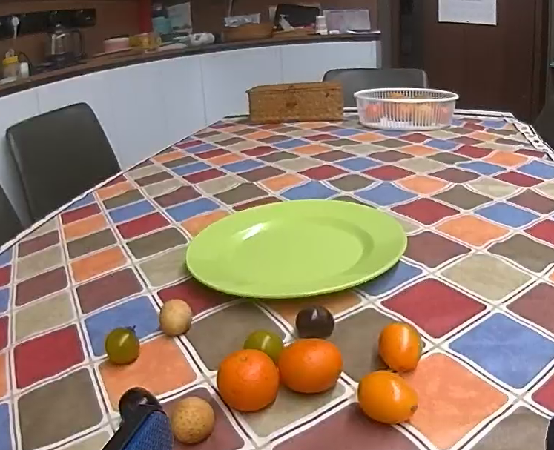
I'd like to know which is nearer the camera: the point at 172,415 or the point at 129,122.
The point at 172,415
Of the point at 480,355 and the point at 168,27, which has the smaller depth?
The point at 480,355
Check whether the distance from the camera to the point at 372,130 exceeds 1.3m. (Y/N)
N
the depth at the point at 89,110 (metres)?
1.40m
Measure the point at 129,122 to the point at 372,130, straight line. (in metres)
1.08m
Report the depth value at the point at 346,150. (in metres)
0.88m
Distance from the point at 172,415 to the point at 89,110 (metres)?
1.36m
